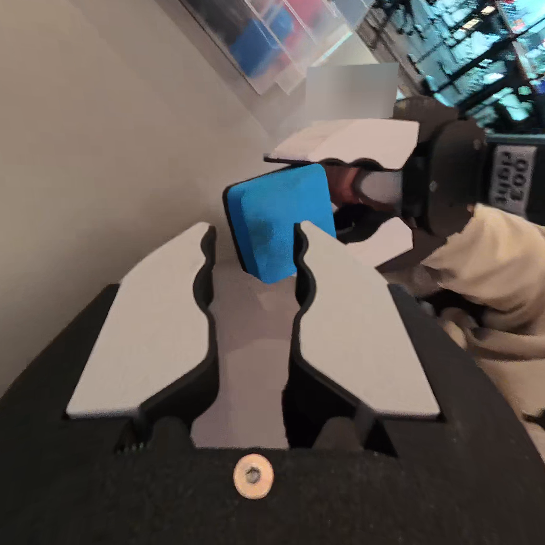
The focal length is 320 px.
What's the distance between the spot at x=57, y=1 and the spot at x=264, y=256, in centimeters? 23.0
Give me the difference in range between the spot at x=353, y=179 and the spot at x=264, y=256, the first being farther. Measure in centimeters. 7.2
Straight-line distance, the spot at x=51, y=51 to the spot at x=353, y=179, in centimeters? 21.3
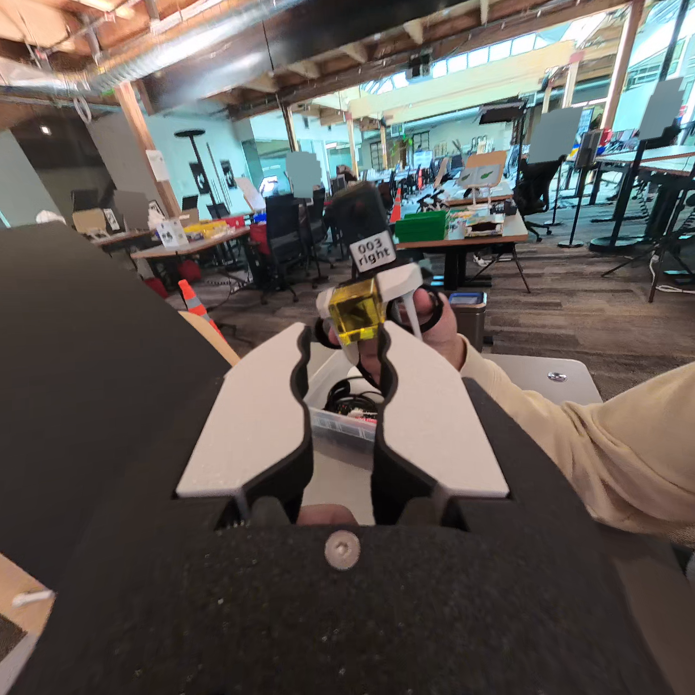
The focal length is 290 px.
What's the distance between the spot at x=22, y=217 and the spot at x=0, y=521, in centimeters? 739.6
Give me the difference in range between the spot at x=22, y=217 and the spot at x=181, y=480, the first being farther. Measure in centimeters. 488.5
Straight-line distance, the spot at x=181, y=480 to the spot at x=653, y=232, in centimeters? 447.0
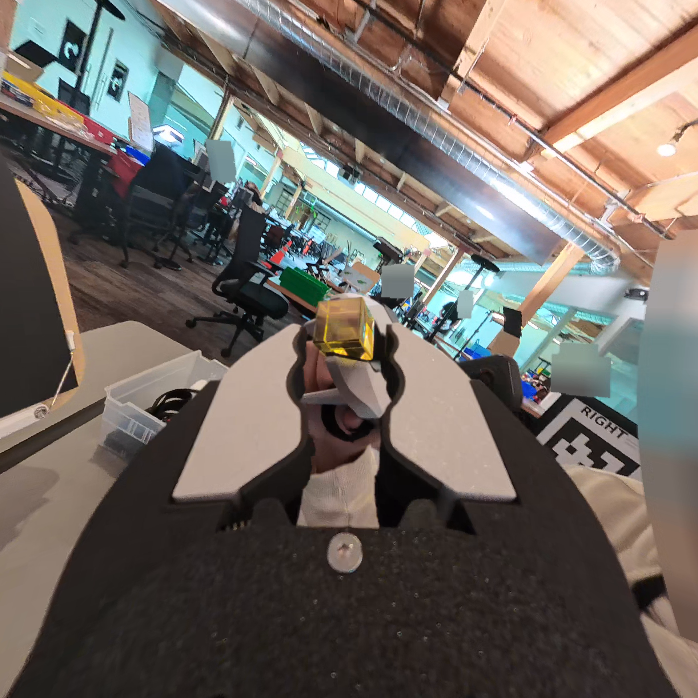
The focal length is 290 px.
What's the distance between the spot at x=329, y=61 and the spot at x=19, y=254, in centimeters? 412.8
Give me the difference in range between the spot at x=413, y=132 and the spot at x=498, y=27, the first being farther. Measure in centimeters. 106.3
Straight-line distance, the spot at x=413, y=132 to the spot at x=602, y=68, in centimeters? 183.9
